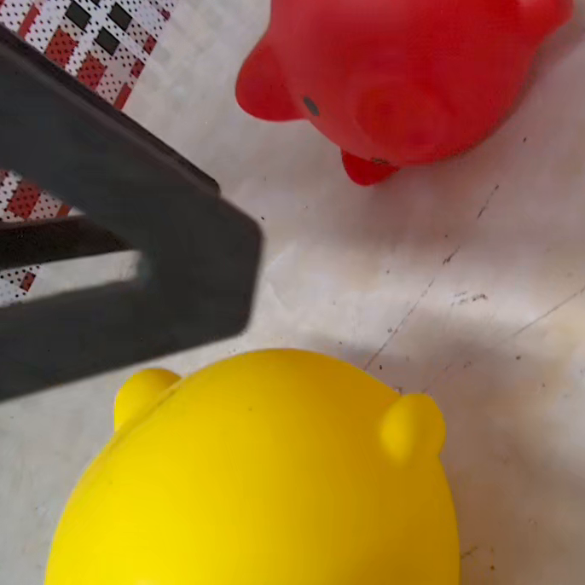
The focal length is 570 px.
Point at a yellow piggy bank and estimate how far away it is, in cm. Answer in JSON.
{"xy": [257, 529], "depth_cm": 11.6}
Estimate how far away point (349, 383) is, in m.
0.145
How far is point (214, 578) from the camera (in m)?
0.113
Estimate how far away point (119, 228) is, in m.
0.066
